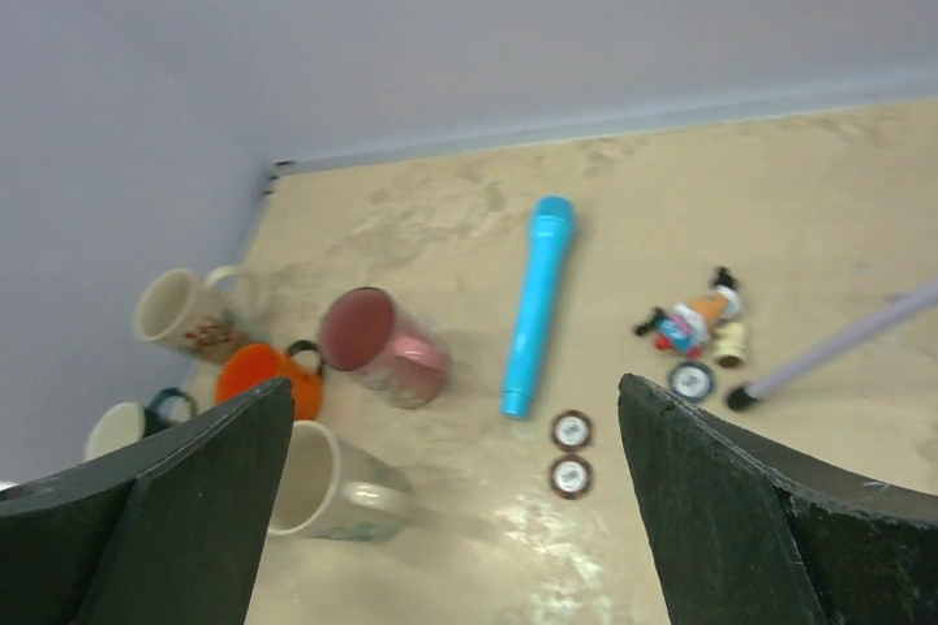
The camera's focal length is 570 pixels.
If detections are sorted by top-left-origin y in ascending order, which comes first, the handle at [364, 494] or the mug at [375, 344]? The mug.
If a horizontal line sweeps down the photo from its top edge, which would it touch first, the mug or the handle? The mug.
